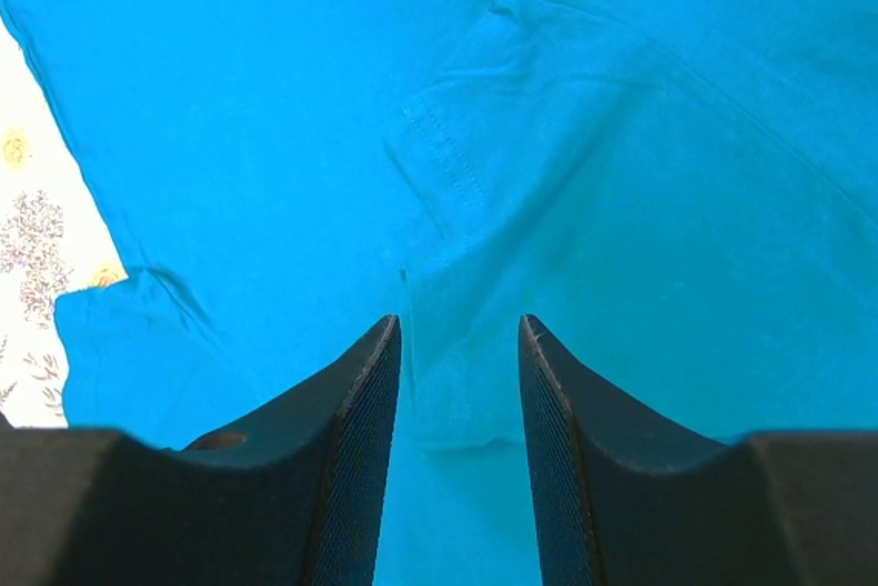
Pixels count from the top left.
Relative to my gripper, is the teal cloth seen at [641, 113] on the left or the right?
=> Right
How far must the end effector move forward until its tips are level with the teal cloth seen at [641, 113]?
=> 0.089 metres
